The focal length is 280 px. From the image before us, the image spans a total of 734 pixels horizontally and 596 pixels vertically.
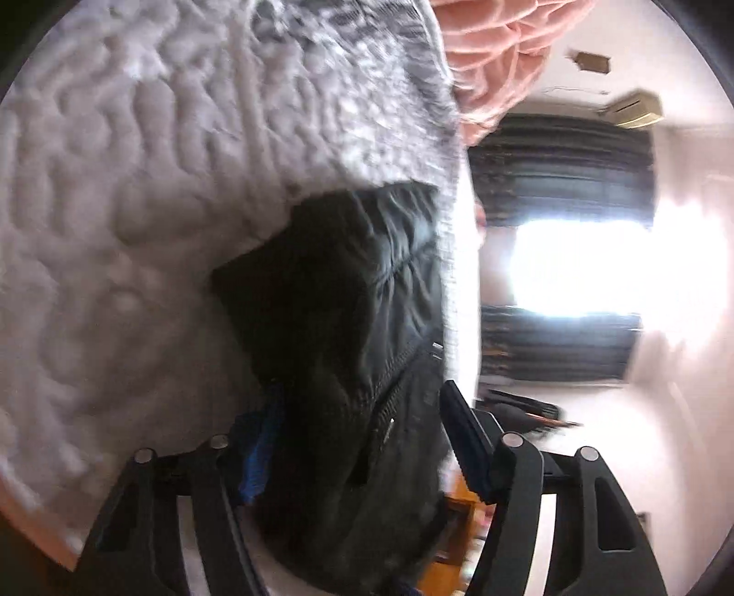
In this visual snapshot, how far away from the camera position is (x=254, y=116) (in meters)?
0.091

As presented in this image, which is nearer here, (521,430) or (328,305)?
(328,305)

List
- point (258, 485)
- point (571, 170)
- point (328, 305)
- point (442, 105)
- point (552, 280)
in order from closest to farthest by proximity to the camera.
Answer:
1. point (258, 485)
2. point (328, 305)
3. point (442, 105)
4. point (571, 170)
5. point (552, 280)

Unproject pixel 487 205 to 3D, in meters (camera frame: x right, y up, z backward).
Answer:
(1.311, 1.155, -2.678)

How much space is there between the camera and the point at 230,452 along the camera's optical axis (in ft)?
0.226

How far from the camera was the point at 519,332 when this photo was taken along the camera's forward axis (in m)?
3.157

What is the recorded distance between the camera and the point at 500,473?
0.065 meters

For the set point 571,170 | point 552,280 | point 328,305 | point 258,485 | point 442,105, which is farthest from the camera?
point 552,280

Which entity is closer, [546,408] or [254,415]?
[254,415]

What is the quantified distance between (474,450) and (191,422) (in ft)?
0.314

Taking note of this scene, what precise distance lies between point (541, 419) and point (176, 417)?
3.238 m

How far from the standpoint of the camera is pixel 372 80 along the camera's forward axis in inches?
7.01

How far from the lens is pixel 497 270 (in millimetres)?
2961

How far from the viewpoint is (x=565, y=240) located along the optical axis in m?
2.474

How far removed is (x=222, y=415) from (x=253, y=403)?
17 millimetres

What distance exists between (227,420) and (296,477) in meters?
0.042

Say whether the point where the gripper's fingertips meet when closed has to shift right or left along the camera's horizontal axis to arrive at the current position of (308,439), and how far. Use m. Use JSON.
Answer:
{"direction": "left", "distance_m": 0.024}

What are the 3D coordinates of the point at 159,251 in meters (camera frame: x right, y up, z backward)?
(-0.064, 0.019, -0.069)

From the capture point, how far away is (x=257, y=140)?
9.6 centimetres

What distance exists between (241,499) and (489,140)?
3.228 meters

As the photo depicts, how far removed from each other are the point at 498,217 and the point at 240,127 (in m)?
3.151

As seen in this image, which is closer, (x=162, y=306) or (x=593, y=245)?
(x=162, y=306)

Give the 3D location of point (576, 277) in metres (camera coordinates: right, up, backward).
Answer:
(2.433, 0.406, -2.585)

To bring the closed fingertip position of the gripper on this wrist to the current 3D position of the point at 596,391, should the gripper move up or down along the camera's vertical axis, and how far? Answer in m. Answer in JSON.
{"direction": "down", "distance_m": 1.029}

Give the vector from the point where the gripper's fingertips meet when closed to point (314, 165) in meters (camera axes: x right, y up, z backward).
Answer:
(-0.026, 0.112, -0.002)

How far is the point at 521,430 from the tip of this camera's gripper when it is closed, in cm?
306.7

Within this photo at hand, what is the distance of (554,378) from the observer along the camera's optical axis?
3.173 metres
